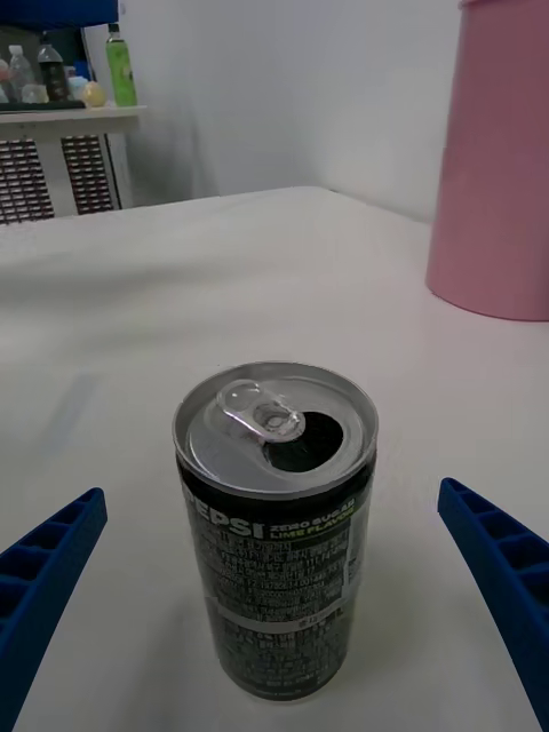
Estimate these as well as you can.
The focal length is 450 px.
gripper aperture needed for the can?

about 4.6 centimetres

